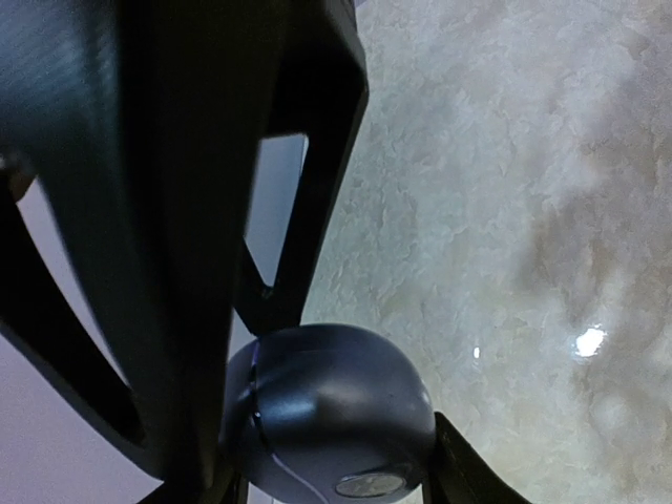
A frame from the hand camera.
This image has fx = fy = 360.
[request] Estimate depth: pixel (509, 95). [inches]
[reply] 12.3 in
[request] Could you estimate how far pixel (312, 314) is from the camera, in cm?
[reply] 48.8 cm
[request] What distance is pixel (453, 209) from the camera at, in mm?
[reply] 345 mm
